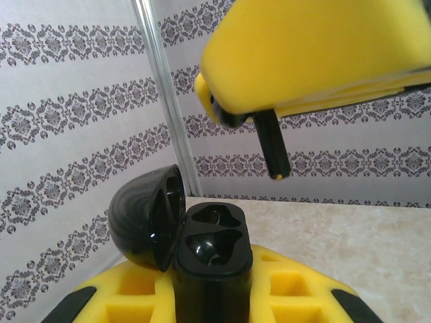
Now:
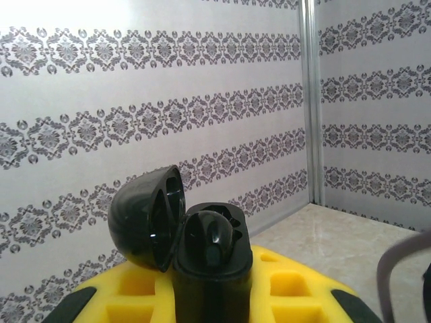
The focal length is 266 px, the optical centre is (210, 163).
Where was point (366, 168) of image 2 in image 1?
[228, 152]
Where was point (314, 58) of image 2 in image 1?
[159, 50]
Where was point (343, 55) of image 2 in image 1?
[185, 46]
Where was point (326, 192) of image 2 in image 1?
[200, 182]
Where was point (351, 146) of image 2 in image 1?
[211, 134]
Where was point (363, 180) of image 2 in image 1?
[228, 164]
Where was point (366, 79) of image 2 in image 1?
hidden
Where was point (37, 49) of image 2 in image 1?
out of view
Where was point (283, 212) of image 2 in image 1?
hidden
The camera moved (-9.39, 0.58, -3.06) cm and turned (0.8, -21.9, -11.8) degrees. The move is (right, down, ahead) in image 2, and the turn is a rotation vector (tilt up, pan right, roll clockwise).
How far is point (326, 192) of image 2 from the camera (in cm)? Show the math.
Same point in image 1: (200, 182)
Lens distortion: small
Without the rotation = (200, 182) rotated by (-0.8, 21.9, 11.8) degrees = (300, 195)
Disparity in x = 300 − 326 = -26 px
Pixels from centre = 300 − 210 = 90 px
Depth = (focal length × move right − pixels from centre × move ahead) ÷ disparity = (266 × (-9.39) − 90 × (-3.06)) ÷ (-26) = (-2497.74 − (-275.4)) ÷ (-26) = -2222.34 ÷ (-26) = 85.5 cm
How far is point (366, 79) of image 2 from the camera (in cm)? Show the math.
Same point in image 1: hidden, so can't triangulate
Depth by eye ≈ 67.7 cm
